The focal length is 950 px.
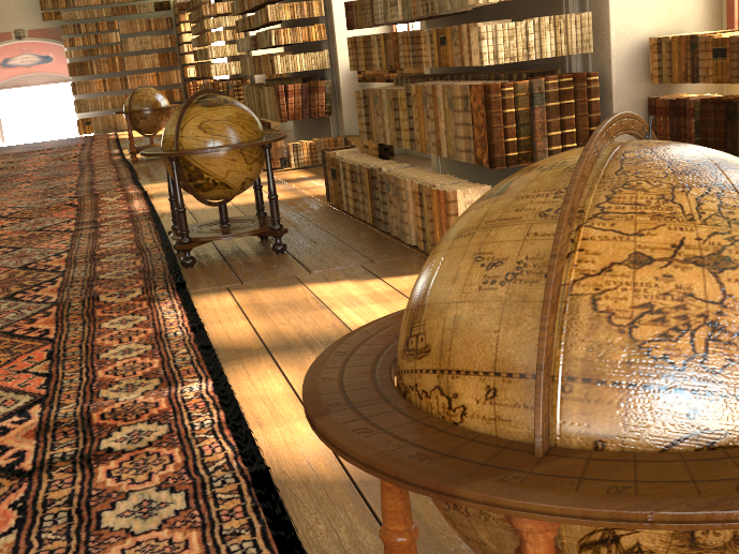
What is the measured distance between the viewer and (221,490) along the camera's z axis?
363cm

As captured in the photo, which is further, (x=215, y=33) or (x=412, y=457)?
(x=215, y=33)

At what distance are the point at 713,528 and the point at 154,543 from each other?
2.41 meters

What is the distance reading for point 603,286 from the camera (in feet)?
4.89

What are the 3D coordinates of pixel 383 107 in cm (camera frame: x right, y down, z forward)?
(13, -163, 918)

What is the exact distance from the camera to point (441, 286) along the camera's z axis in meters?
1.70

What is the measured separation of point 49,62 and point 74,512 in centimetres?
3033

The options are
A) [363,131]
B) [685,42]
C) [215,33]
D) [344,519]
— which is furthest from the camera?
[215,33]

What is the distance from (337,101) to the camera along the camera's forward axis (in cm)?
1465

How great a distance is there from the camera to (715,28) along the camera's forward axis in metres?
7.06

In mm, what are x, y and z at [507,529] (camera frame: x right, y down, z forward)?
(230, 422, 1600)

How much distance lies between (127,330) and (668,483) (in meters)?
5.11

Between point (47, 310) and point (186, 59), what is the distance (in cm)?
2314

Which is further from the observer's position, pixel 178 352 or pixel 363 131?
pixel 363 131

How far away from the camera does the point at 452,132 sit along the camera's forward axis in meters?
7.47

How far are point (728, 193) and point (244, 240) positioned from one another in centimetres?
755

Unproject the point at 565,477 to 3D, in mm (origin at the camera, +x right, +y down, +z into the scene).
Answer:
(279, 286, 1373)

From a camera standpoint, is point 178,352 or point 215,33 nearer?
point 178,352

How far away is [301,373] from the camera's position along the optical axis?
497 cm

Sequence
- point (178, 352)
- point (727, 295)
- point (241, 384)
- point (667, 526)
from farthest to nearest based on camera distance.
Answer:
point (178, 352)
point (241, 384)
point (727, 295)
point (667, 526)

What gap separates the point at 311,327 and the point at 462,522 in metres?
4.14

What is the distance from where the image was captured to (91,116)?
30302 millimetres

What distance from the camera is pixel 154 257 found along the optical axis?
8.36m
